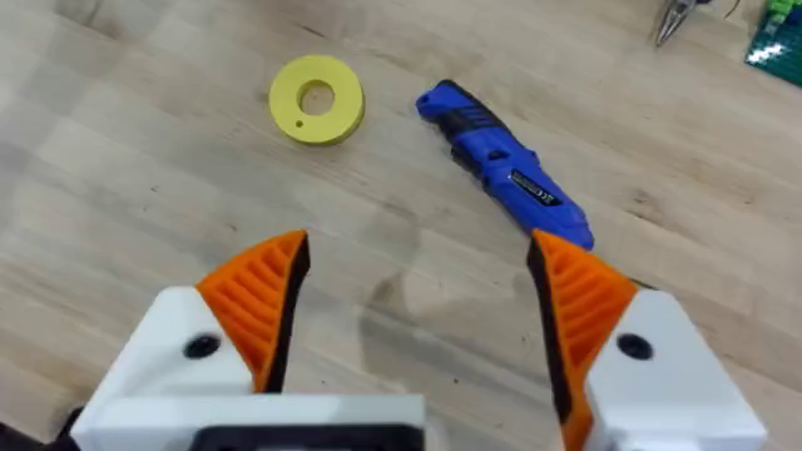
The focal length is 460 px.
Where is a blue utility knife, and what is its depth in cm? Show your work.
Position in the image: (504, 163)
Edge pixels: (486, 191), (530, 149)
Span in the image = sqrt((530 - 486)**2 + (191 - 149)**2) = 61 px
True span ~ 5.5 cm
Distance = focal length * true span / span in the image = 460 * 5.5 / 61 = 41.5 cm
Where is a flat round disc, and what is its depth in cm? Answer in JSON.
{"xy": [317, 99], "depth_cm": 45.1}
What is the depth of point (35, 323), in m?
0.419
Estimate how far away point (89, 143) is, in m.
0.446
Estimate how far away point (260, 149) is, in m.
0.447
